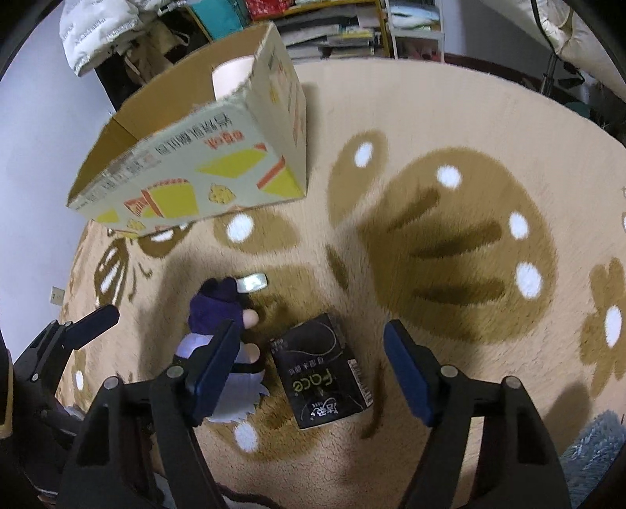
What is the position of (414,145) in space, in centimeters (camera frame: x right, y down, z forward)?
(8.9, -10.0, 18.1)

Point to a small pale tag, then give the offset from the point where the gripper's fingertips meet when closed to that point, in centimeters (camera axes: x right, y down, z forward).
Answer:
(254, 282), offset (-4.4, -1.9, 4.9)

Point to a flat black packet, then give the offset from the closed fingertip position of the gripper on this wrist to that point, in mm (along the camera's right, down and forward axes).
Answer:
(324, 376), offset (6, 31, -1)

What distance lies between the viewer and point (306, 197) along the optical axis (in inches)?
7.68

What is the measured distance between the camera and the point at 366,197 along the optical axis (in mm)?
179

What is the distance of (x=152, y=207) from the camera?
0.607 feet

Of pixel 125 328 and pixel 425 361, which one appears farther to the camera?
pixel 125 328

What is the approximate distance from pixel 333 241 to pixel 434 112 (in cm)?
17.4

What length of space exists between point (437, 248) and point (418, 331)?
5.8cm

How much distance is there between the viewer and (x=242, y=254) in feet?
0.646

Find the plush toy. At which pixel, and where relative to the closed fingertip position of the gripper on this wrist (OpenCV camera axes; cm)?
(219,309), offset (-6.4, -0.3, 2.5)

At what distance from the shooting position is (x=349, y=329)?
6.05 inches

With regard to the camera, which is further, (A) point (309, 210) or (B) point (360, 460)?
(A) point (309, 210)

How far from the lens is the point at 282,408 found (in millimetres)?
151

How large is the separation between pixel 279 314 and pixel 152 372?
16.2 cm

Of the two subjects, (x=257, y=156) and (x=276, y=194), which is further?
(x=276, y=194)

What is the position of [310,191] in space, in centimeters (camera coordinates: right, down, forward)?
(-0.2, -5.7, 19.6)

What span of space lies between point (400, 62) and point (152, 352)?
1.548 ft

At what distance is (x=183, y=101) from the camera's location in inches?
8.29

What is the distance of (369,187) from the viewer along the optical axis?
0.592 feet

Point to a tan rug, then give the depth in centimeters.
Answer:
[411, 129], 18.8 centimeters
